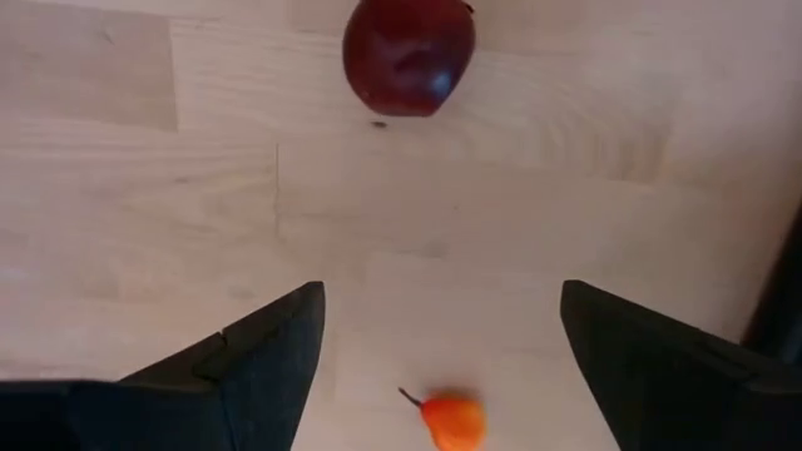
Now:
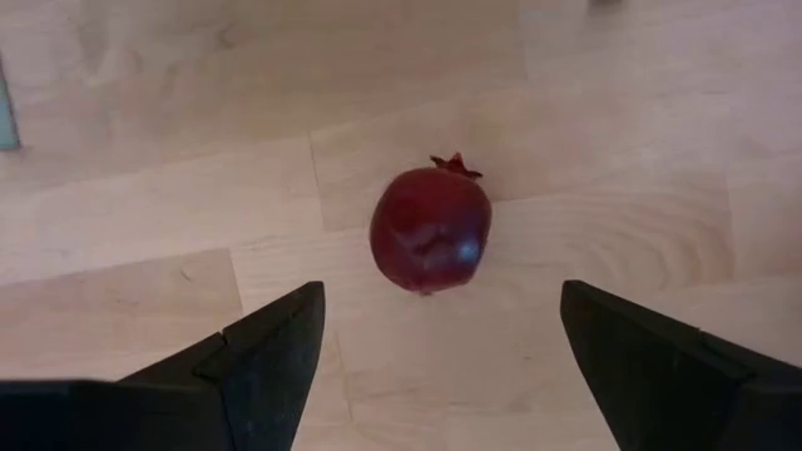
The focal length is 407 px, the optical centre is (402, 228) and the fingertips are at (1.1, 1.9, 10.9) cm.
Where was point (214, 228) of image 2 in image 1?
out of view
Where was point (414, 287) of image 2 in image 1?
[378, 105]
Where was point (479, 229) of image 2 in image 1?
[458, 63]
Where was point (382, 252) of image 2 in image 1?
[356, 58]
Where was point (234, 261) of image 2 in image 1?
[174, 37]
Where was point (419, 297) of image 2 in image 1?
[373, 127]
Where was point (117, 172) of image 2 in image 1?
out of view
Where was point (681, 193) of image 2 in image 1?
[642, 94]
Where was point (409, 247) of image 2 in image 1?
[386, 56]
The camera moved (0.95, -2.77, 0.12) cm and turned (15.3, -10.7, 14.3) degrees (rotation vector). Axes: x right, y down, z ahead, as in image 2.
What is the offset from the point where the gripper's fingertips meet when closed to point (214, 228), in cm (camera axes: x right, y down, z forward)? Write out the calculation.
Match in image 1: out of view, so can't triangulate
Estimated depth ≈ 20.9 cm
Right of the camera = (x − centre x) × depth ÷ focal length = (214 − 402) × 20.9 ÷ 407 = -9.7 cm
Down from the camera = (y − centre y) × depth ÷ focal length = (228 − 228) × 20.9 ÷ 407 = 0.0 cm
Offset = (right, down, depth) − fingertips = (-9.7, 0.0, 20.9) − (1.1, 1.9, 10.9) = (-10.8, -1.9, 10.0) cm
Is that point where the fingertips would close? no
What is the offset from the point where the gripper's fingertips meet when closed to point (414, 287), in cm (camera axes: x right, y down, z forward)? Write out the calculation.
Match in image 1: (378, 105)
Lens distortion: small
With the camera's turn undone = (378, 105) rotated by (-15.3, 10.7, -14.3) degrees = (438, 216)
Parallax in y = 216 − 287 = -71 px
Pixels from centre = 216 − 228 = -12 px
Depth = (focal length × move down − pixels from centre × move ahead) ÷ parallax = (407 × (-2.77) − (-12) × 0.12) ÷ (-71) = (-1127.39 − (-1.44)) ÷ (-71) = -1125.95 ÷ (-71) = 15.9 cm
Right of the camera = (x − centre x) × depth ÷ focal length = (414 − 402) × 15.9 ÷ 407 = 0.5 cm
Down from the camera = (y − centre y) × depth ÷ focal length = (287 − 228) × 15.9 ÷ 407 = 2.3 cm
Offset = (right, down, depth) − fingertips = (0.5, 2.3, 15.9) − (1.1, 1.9, 10.9) = (-0.6, 0.4, 5.0) cm
Is that point where the fingertips would close? no
